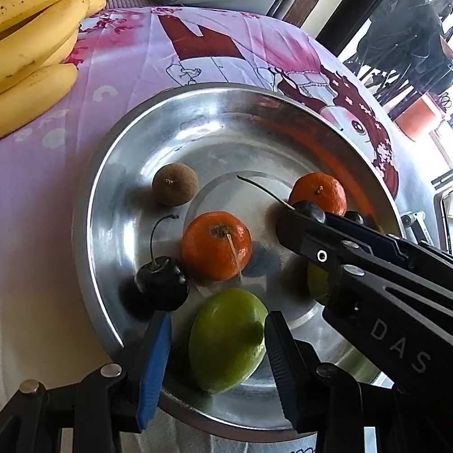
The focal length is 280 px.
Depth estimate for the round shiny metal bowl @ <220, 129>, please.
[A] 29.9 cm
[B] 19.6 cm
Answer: B
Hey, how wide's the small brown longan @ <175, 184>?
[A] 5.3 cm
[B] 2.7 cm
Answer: B
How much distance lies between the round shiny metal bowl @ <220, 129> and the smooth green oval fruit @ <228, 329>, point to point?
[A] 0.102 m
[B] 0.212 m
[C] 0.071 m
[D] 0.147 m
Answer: D
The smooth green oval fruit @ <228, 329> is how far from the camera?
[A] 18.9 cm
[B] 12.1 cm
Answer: B
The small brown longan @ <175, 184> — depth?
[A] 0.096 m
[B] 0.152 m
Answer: B
